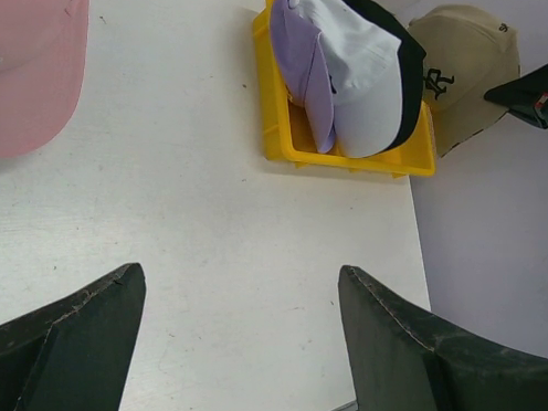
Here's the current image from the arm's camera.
### How far must the end effector move forward until its tips are level with the pink cap at (0, 22)? Answer in a sentence.
The gripper's remaining advance to be level with the pink cap at (0, 22) is 18.3 cm.

### How far must the arm move sideways so the gripper is aligned with the pink cap at (0, 22)? Answer in a sentence.
With respect to the gripper tips, the lateral displacement of the pink cap at (0, 22) is 15.4 cm to the left.

